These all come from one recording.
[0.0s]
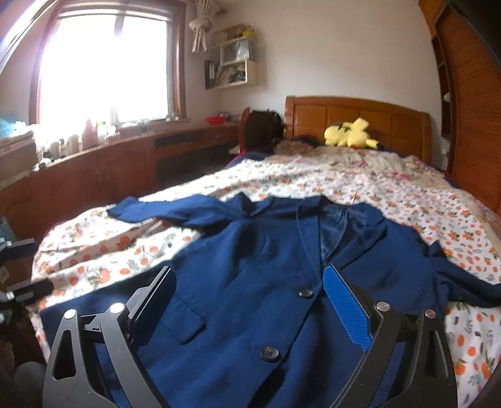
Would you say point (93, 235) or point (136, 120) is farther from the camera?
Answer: Point (136, 120), it's more distant.
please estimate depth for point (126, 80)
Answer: Roughly 117.6 cm from the viewpoint.
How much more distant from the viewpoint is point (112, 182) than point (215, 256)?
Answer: 58.7 cm more distance.
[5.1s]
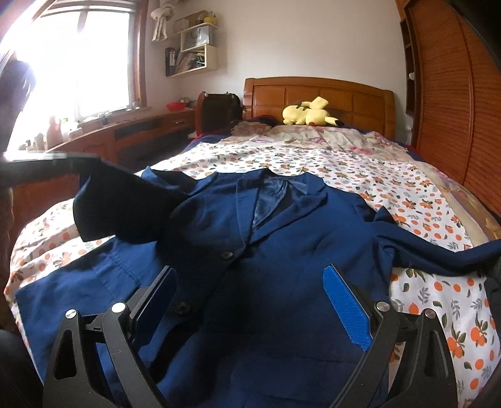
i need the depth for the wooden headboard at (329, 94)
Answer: 141.8 cm, roughly.
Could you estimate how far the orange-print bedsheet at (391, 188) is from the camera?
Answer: The orange-print bedsheet at (391, 188) sits about 49.9 cm away.
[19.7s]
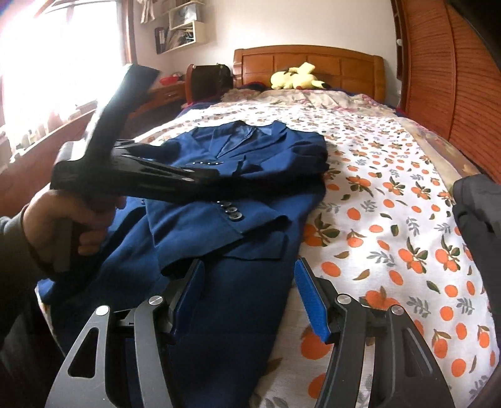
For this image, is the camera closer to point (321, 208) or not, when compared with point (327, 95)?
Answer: yes
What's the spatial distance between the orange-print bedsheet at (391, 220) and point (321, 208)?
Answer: Looks like 11.1 cm.
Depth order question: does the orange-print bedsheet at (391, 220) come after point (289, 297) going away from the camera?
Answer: yes
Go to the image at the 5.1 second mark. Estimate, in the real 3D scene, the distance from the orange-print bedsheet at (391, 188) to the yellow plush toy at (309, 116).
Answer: ~115.3 cm
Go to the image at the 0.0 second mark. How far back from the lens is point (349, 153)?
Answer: That's 126.6 cm.
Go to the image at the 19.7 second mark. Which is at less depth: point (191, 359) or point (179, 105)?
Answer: I'd say point (191, 359).
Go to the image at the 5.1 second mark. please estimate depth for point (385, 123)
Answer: Point (385, 123) sits about 130.7 cm away.
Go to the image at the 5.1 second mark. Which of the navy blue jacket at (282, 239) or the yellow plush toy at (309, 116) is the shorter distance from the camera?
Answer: the navy blue jacket
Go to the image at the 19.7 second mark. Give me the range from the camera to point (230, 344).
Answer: The camera is 11.0 cm from point (230, 344).
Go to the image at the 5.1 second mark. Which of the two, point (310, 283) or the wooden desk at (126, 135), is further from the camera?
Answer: The wooden desk at (126, 135) is deeper.
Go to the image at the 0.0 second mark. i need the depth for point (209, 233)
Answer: Approximately 41.4 cm.
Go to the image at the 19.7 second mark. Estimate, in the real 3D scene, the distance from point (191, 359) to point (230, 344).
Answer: Approximately 3.2 cm.
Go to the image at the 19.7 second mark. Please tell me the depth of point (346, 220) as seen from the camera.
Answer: Approximately 23.6 cm.
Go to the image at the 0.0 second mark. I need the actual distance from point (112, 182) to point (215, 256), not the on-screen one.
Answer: Around 99.8 cm, point to point.
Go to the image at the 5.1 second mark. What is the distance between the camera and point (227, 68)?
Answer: That's 166.2 cm.
